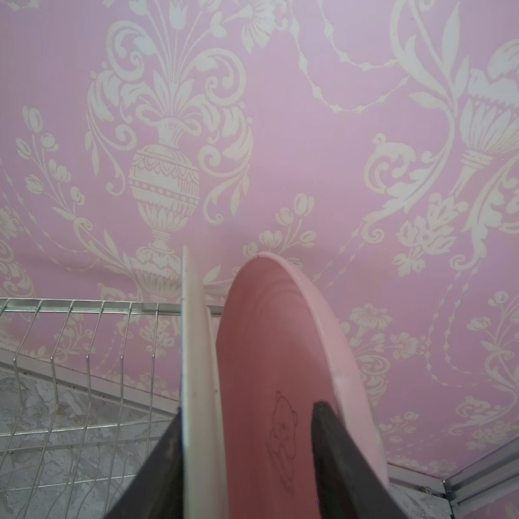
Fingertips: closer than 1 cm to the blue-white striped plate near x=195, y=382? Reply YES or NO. NO.
